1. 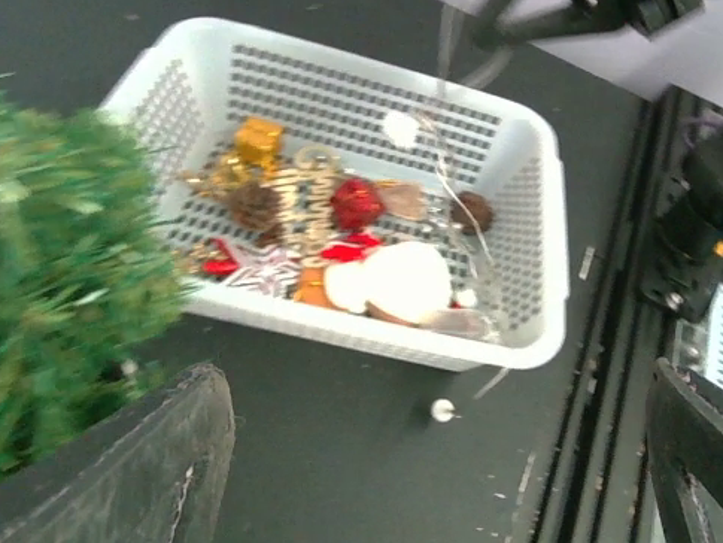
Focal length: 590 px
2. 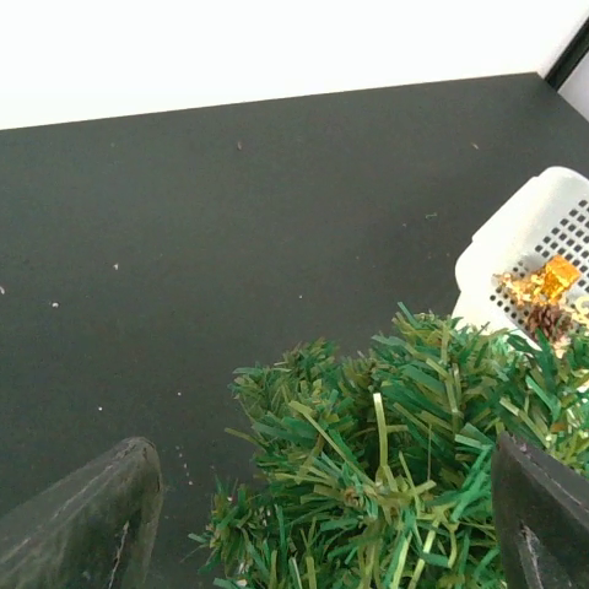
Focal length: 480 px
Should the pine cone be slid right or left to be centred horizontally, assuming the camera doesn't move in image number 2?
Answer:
Left.
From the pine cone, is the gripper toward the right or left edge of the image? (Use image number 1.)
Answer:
Right.
